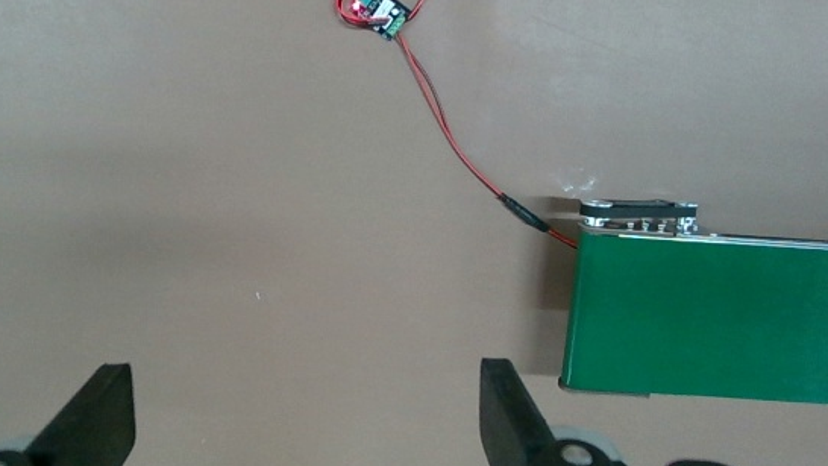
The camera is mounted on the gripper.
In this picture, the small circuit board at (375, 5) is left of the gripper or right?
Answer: Right.
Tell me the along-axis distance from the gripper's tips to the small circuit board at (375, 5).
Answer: Roughly 0.405 m.
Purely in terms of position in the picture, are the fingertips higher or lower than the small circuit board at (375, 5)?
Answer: Lower.
